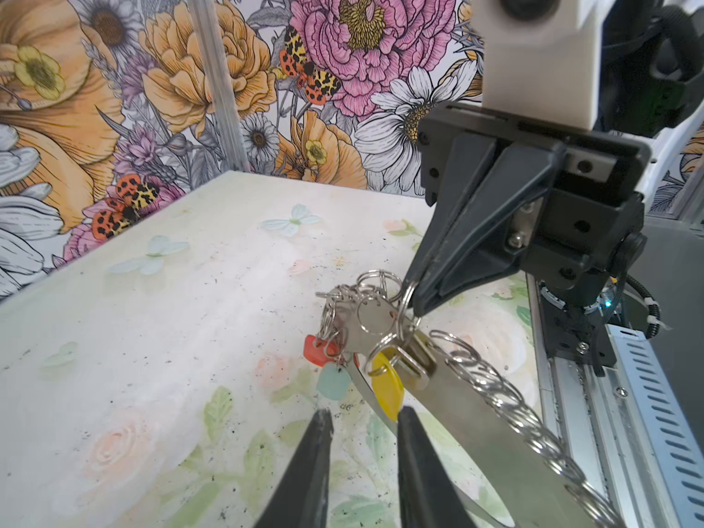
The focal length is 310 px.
What left-right shift would put the TCP in line with the teal tag @ (335,381)? Reply in plain English.
3.0 centimetres left, approximately.
In 3D, how far are the fingertips from the yellow tag @ (387,384)? Reply in plain English.
I estimate 3.0 centimetres.
